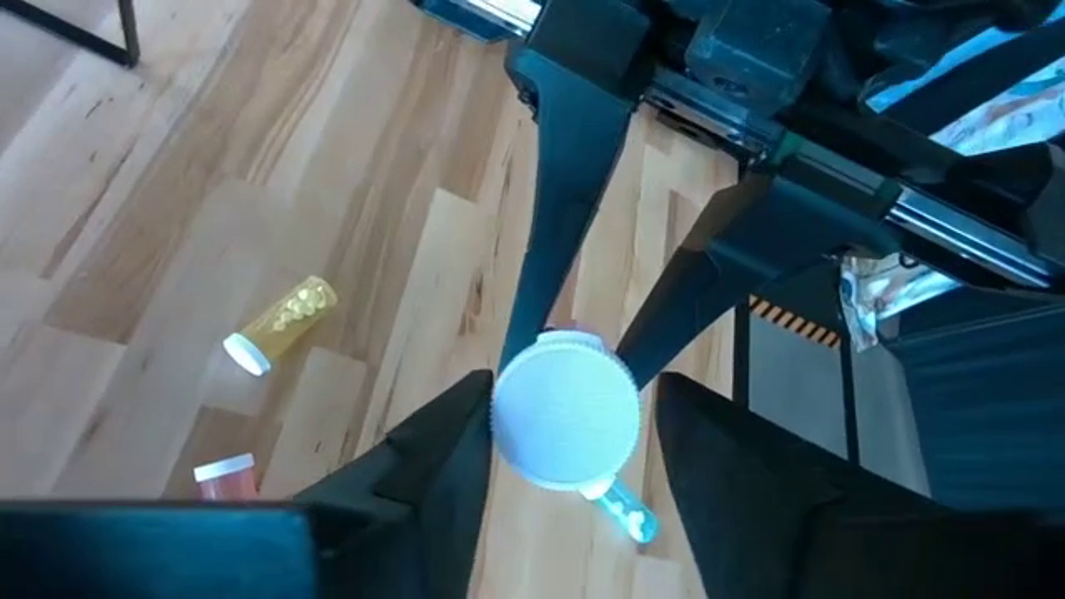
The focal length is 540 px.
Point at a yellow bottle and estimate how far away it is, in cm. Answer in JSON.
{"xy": [257, 346], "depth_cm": 30.0}
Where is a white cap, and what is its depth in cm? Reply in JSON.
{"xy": [568, 393], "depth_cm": 9.7}
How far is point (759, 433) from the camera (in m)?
0.08
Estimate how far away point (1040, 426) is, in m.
1.70
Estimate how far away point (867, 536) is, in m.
0.05
